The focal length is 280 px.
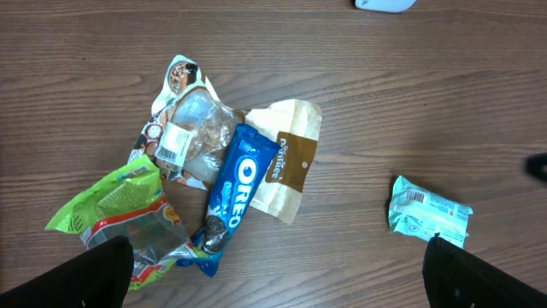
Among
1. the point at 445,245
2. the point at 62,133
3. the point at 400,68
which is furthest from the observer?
the point at 400,68

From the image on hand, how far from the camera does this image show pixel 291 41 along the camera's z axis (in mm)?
403

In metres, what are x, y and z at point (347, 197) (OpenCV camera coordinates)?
(0.106, 0.062, 0.404)

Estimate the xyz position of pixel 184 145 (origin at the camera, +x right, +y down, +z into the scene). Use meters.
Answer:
(-0.109, -0.012, 0.335)

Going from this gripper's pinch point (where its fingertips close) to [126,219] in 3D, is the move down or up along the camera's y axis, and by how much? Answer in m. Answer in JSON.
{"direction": "down", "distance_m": 0.038}

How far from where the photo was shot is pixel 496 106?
45.1 centimetres

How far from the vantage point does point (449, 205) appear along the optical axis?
390mm

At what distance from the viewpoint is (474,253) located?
0.43 m

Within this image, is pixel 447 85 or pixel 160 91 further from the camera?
pixel 447 85

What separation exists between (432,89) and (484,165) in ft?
0.49

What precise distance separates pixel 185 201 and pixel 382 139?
297 mm

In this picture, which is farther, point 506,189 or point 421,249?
point 506,189

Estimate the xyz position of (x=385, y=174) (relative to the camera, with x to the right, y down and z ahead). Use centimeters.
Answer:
(16.6, 3.0, 41.5)

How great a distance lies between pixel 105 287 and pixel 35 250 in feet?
1.22

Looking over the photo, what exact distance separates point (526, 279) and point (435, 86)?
1.126 feet

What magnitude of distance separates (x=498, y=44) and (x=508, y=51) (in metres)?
0.02

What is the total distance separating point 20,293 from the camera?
0.06 m

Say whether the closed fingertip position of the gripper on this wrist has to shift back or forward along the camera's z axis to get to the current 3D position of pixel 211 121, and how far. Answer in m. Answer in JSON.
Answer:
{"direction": "forward", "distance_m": 0.234}

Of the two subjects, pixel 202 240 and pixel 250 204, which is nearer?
pixel 202 240

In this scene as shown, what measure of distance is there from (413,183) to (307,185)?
0.530 feet

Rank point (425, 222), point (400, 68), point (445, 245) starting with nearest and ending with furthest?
1. point (445, 245)
2. point (425, 222)
3. point (400, 68)

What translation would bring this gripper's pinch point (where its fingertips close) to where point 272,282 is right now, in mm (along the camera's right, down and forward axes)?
(-3, 143, 287)

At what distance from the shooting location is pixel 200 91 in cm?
33.1

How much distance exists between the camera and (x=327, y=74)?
40.9 cm

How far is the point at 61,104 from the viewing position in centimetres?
35.1

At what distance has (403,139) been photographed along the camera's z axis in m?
0.42

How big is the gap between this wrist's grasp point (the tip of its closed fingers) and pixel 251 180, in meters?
0.23
